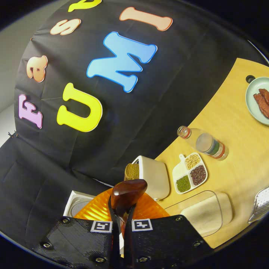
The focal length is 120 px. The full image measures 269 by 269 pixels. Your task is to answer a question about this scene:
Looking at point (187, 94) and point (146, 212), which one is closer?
point (146, 212)

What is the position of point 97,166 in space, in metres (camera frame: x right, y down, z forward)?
(-0.293, 0.298, 0.909)

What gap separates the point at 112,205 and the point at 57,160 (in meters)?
1.01

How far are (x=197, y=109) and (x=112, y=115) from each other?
50.6 cm

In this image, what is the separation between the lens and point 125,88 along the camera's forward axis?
601 millimetres

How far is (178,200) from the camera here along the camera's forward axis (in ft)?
1.31

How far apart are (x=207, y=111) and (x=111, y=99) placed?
19.94 inches

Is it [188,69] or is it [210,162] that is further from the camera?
[188,69]

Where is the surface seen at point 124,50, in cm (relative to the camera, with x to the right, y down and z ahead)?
(-3.3, -48.5, 47.4)

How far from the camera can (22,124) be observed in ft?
2.27

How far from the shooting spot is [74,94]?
0.63 metres

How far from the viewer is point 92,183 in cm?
97.1

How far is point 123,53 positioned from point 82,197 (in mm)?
803

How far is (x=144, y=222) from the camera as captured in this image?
0.06m

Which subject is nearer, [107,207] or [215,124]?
[107,207]

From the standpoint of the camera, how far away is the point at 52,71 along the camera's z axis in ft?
1.78

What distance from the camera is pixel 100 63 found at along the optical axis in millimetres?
522
